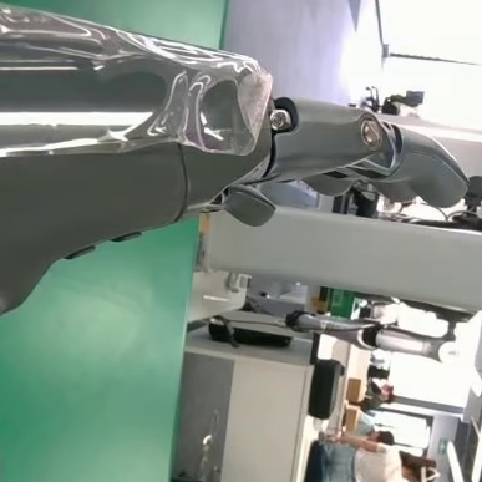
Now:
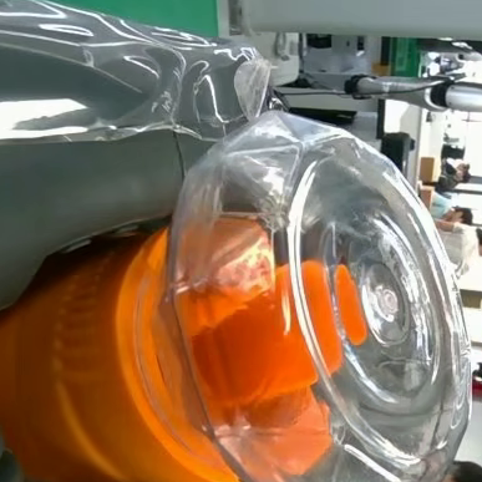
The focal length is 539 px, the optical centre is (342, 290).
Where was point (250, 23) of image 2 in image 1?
[210, 263]
